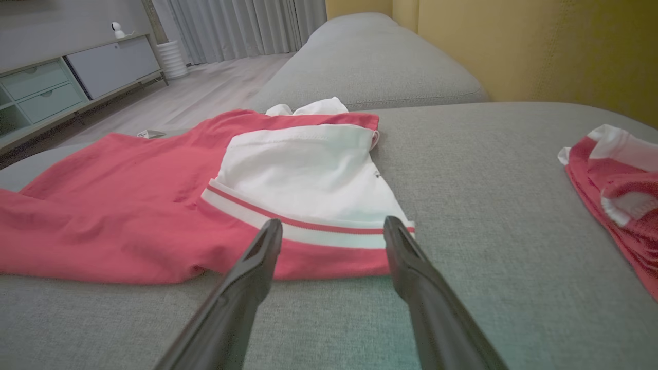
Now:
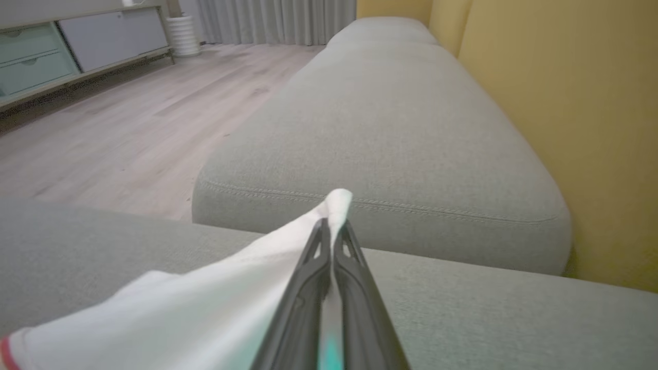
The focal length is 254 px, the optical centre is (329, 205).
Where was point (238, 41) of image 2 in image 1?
[221, 58]
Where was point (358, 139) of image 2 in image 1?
[347, 74]
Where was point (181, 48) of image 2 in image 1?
[171, 70]
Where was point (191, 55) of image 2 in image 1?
[181, 76]
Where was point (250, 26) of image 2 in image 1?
[231, 43]
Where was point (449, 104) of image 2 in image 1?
[406, 51]
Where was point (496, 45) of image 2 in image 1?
[439, 13]
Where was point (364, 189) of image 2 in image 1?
[355, 96]
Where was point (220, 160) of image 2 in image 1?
[259, 100]
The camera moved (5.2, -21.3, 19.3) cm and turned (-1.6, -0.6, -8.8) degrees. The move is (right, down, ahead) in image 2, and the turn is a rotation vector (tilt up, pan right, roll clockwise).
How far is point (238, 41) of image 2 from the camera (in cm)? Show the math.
Match in image 1: (221, 58)
Lens distortion: small
Without the rotation = (221, 58) rotated by (1.6, 0.6, 8.8) degrees = (247, 34)
Shift in x = 247 - 238 = 9 px, too small to triangulate
Depth by eye ≈ 315.0 cm
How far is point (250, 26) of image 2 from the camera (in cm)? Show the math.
Match in image 1: (231, 43)
Lens distortion: small
Without the rotation = (231, 43) rotated by (1.6, 0.6, 8.8) degrees = (259, 20)
Shift in x = 259 - 250 = 9 px, too small to triangulate
Depth by eye ≈ 301.5 cm
